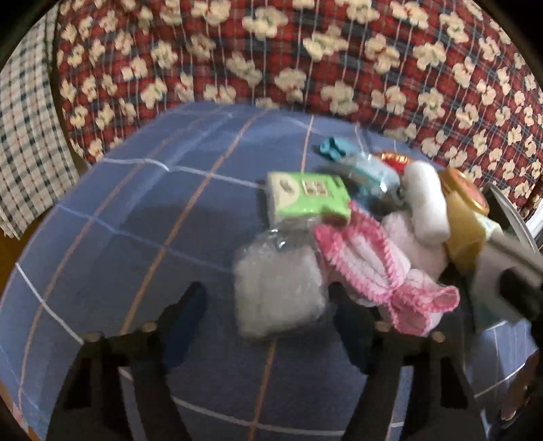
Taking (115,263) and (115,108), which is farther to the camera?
(115,108)

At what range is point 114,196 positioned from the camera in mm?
167

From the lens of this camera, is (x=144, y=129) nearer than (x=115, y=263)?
No

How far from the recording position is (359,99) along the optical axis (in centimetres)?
30.8

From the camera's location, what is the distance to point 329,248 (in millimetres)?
111

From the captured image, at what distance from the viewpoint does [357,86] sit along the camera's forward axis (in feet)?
0.939

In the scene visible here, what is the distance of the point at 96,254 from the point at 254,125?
273 mm

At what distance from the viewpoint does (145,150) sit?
0.739ft

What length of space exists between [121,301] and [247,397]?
10.0 centimetres

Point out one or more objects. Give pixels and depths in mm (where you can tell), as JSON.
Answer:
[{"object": "green tissue pack", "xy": [309, 196], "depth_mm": 154}, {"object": "pink-trimmed cloth", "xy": [373, 267], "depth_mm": 103}, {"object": "white roll", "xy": [427, 203], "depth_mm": 130}, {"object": "red flowered quilt", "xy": [304, 51]}, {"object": "blue checked cloth", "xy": [135, 219], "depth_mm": 153}]

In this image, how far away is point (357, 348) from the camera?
67mm

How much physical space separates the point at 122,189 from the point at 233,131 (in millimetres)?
171

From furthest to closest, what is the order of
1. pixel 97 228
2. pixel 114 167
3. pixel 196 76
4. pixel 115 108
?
pixel 115 108, pixel 196 76, pixel 114 167, pixel 97 228

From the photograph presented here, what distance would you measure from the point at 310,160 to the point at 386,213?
4.37 inches

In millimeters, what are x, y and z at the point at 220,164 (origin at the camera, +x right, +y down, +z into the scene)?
(-50, -74, 215)

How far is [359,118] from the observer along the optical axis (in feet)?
1.121

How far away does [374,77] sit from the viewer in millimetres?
260

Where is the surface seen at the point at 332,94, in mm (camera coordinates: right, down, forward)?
(126, -259, 315)
